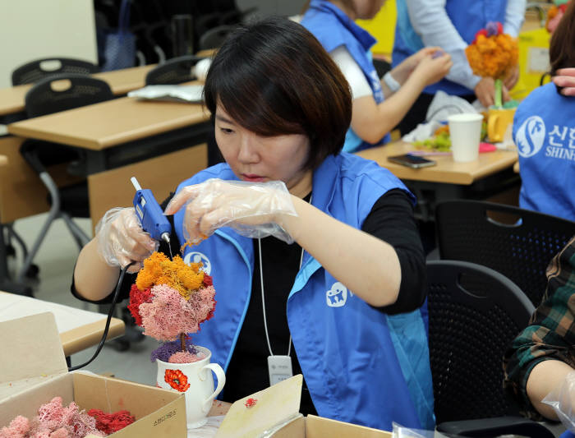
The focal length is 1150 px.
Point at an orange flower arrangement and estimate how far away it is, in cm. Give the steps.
Pixel: (172, 303)
Edge pixels: (164, 254), (175, 361)
Size in pixels = sqrt((175 - 164)^2 + (361 - 254)^2) = 108 px
Physical size: about 15.3 cm
Distance = focal length * physical size / size in pixels = 1150 * 15.3 / 108 = 162.9 cm
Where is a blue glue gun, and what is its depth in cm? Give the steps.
Pixel: (150, 214)
Edge pixels: (131, 177), (168, 243)
Size in pixels = sqrt((168 - 131)^2 + (243 - 177)^2) = 76 px
Physical size: about 11.6 cm
Distance = focal length * physical size / size in pixels = 1150 * 11.6 / 76 = 175.5 cm
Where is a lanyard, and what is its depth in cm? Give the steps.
Pixel: (263, 298)
Edge pixels: (271, 354), (310, 196)
Size in pixels = sqrt((310 - 271)^2 + (354 - 196)^2) = 163 px
Physical size: about 28.6 cm
Distance = focal length * physical size / size in pixels = 1150 * 28.6 / 163 = 201.8 cm
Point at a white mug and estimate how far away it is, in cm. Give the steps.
Pixel: (193, 384)
Edge pixels: (182, 363), (207, 421)
Size in pixels = sqrt((207 - 182)^2 + (421 - 363)^2) = 63 px
Physical size: about 9.2 cm
Distance = focal length * physical size / size in pixels = 1150 * 9.2 / 63 = 167.9 cm
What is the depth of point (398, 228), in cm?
188.3
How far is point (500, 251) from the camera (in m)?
2.454
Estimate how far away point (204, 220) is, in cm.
173.3
